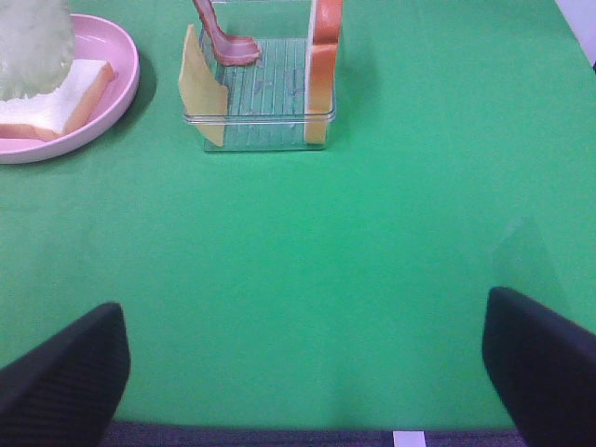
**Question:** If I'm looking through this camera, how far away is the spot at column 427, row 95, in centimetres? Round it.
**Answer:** 46 cm

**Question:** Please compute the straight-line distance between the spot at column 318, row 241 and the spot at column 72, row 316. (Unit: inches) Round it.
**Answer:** 8 in

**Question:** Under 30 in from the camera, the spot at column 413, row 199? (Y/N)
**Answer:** Y

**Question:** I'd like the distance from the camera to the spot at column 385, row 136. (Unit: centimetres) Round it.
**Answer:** 43 cm

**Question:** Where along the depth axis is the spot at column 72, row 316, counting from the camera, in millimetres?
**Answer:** 343 mm

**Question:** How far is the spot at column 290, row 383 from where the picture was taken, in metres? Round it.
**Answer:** 0.31 m

